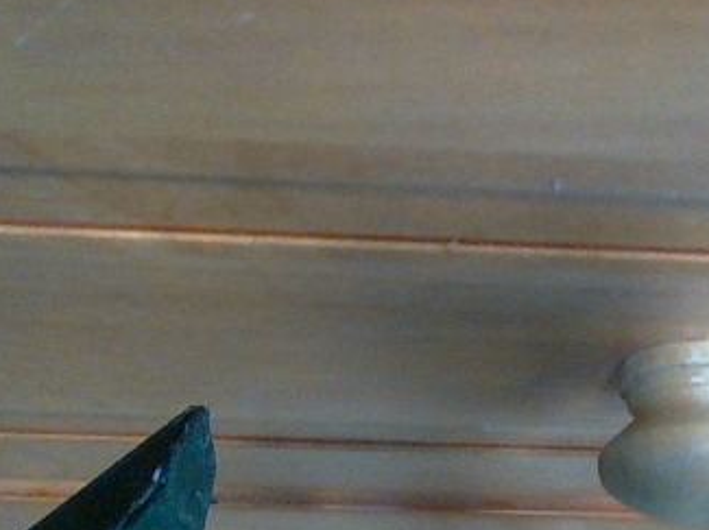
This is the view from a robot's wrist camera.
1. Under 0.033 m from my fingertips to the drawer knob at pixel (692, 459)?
Yes.
